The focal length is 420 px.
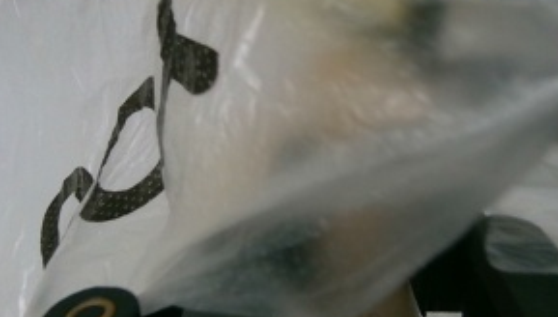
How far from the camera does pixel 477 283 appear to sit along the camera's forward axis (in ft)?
0.21

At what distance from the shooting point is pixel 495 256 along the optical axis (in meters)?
0.06

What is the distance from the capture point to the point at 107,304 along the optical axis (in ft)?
0.21

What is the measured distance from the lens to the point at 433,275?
7.5 cm

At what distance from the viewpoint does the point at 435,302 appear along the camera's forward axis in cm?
7.4

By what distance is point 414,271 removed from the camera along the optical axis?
0.07 meters

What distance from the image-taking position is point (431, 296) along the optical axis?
0.07m

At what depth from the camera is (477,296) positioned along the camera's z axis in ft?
0.21
